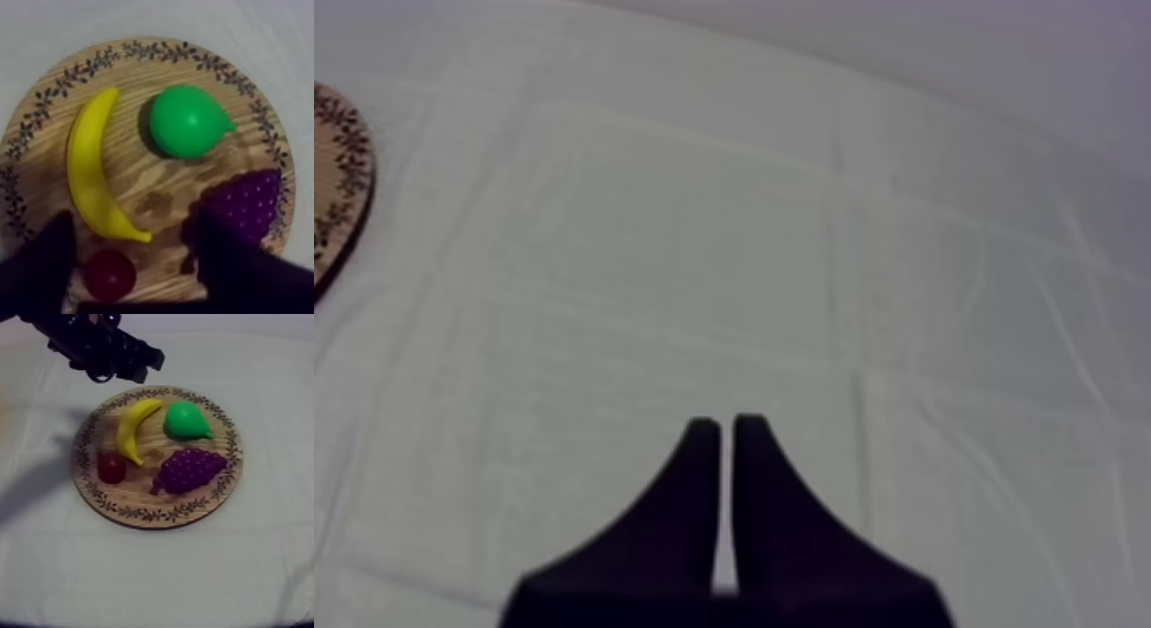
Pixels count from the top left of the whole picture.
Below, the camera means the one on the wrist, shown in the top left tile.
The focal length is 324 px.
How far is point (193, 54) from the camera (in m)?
0.34
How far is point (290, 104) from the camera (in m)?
0.36
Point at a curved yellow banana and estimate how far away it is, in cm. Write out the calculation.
Position in the image: (88, 171)
Endpoints: (85, 103), (116, 238)
Size in the image = √((116 - 85)² + (238 - 103)²) = 139 px
Actual size ≈ 13.3 cm
Depth = focal length × actual size / size in the image = 324 × 13.3 / 139 = 31.0 cm
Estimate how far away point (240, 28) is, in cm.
36.7
